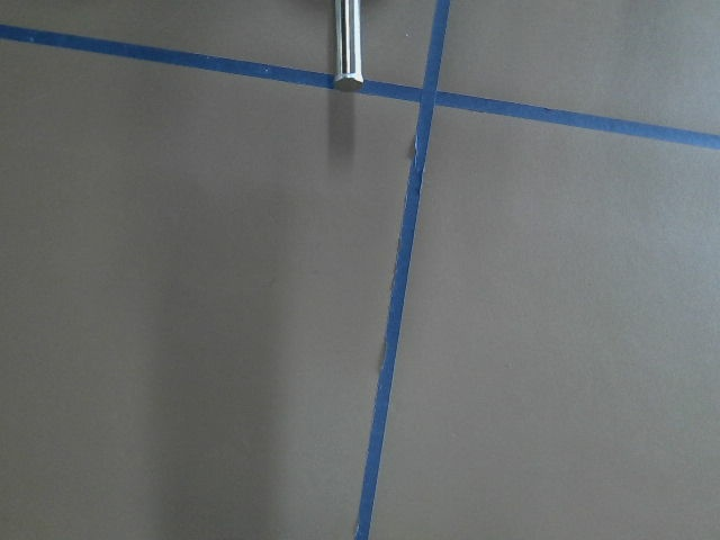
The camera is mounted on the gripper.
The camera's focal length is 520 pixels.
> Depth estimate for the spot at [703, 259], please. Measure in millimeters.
~390 millimetres
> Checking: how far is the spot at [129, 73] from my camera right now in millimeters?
~373 millimetres
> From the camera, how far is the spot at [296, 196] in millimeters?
~379 millimetres
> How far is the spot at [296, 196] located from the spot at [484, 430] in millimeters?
~222 millimetres
